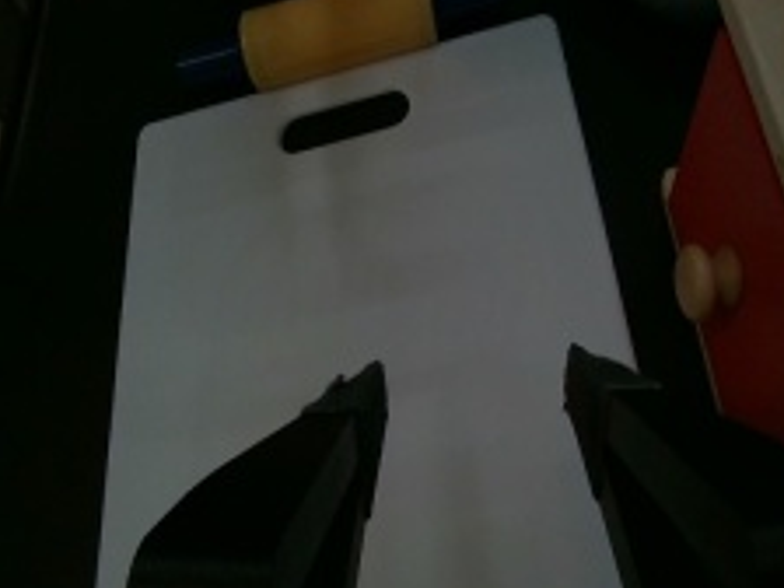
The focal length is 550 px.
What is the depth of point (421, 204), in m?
0.299
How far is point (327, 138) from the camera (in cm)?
32.2
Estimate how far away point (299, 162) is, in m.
0.320
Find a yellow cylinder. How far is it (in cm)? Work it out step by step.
Position in the image: (383, 15)
Edge pixels: (243, 54), (428, 2)
Size in the image = sqrt((428 - 243)**2 + (54 - 2)**2) = 192 px
Real size ~ 10.8 cm
Distance from the camera = focal length * real size / size in the image = 550 * 10.8 / 192 = 30.9 cm
